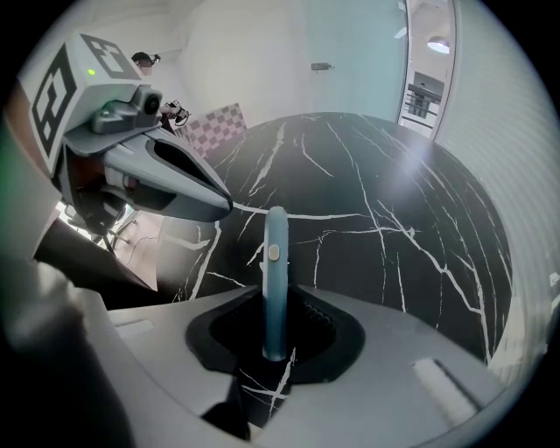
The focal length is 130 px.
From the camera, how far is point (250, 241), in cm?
The camera is 14.7 centimetres from point (250, 241).

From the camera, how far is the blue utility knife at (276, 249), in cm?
The camera is 9.2 centimetres from the blue utility knife at (276, 249).

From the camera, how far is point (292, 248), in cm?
The camera is 13.4 centimetres from point (292, 248).

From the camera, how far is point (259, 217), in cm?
The camera is 16.5 centimetres from point (259, 217).

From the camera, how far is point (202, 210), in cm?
The camera is 9.7 centimetres from point (202, 210).

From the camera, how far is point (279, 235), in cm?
The camera is 9.5 centimetres from point (279, 235).

